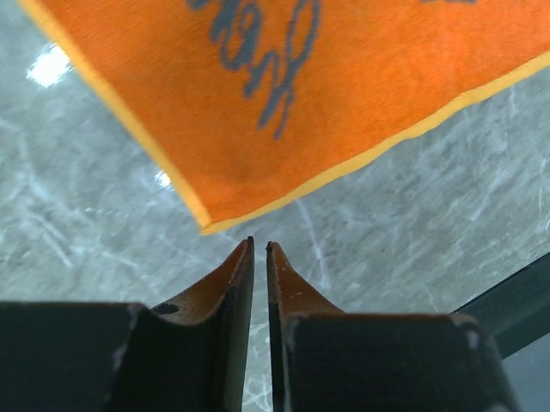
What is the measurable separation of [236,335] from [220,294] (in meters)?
0.011

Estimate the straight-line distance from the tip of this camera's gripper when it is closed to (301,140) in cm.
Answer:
6.0

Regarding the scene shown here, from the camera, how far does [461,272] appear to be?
26.5cm

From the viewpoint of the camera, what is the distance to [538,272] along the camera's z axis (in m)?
0.286

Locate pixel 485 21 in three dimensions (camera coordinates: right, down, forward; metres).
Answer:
(0.101, -0.089, 0.159)

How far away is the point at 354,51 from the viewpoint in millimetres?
154

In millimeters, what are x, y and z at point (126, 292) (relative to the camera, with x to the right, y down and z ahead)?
(-89, 51, 202)

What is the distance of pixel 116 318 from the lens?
33 mm

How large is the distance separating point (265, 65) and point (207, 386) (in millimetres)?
130

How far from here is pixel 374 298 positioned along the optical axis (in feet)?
0.844

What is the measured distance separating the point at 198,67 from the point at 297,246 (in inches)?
4.68

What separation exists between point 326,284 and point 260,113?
0.435ft

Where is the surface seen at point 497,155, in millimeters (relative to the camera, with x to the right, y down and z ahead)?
(140, -33, 209)

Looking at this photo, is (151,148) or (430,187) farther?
(430,187)

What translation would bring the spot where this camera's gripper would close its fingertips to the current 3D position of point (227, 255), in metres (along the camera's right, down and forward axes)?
(-0.022, 0.011, 0.055)

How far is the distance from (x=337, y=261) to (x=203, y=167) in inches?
4.44

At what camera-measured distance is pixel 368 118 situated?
6.80 inches

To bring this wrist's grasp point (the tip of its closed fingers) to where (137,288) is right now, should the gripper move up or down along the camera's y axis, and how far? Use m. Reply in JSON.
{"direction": "down", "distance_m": 0.031}

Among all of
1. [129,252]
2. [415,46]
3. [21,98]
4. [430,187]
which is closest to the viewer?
[21,98]

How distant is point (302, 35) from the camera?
0.146m

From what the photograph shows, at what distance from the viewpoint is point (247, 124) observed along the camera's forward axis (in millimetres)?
161

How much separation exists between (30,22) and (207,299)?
0.413ft

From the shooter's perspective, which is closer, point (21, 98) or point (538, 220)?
point (21, 98)

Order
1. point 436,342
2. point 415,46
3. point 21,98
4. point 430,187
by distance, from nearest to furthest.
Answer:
point 436,342
point 21,98
point 415,46
point 430,187

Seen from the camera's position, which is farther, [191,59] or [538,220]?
[538,220]

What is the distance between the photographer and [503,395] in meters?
0.030

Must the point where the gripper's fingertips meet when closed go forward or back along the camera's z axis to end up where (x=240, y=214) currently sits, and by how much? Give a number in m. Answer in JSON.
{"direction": "forward", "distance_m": 0.035}
